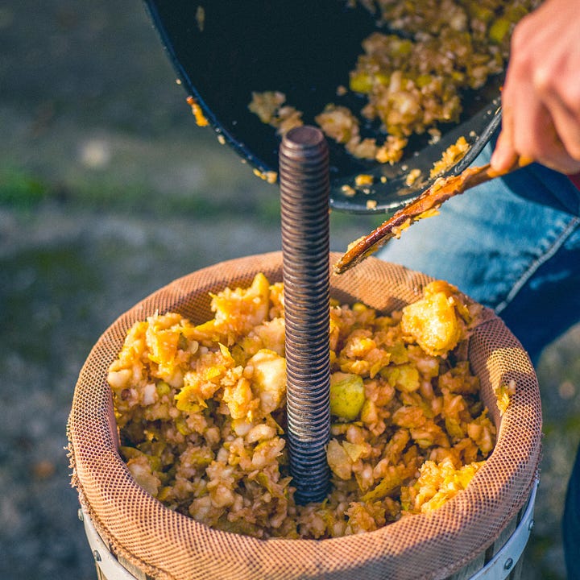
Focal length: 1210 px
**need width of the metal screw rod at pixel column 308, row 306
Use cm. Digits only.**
2.4

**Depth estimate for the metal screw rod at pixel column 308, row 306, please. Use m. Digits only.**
0.685

